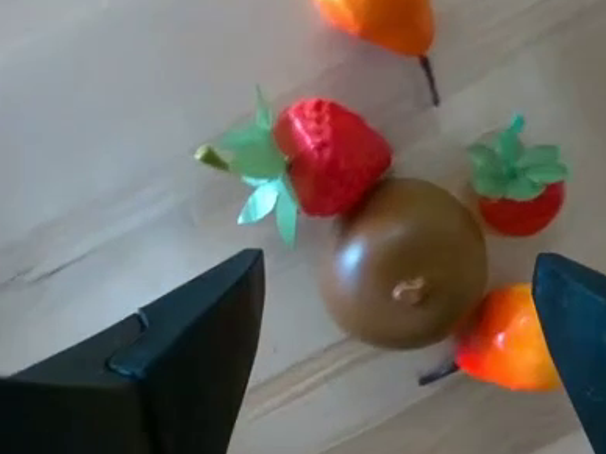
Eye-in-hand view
Query: In the real world, how wide is the brown fruit? (in millimetres) A rough figure will do.
Result: 43 mm.
Query: camera to the smaller strawberry @ [520, 173] distance pls
(in millimetres) A rough figure will do.
Result: 143 mm.
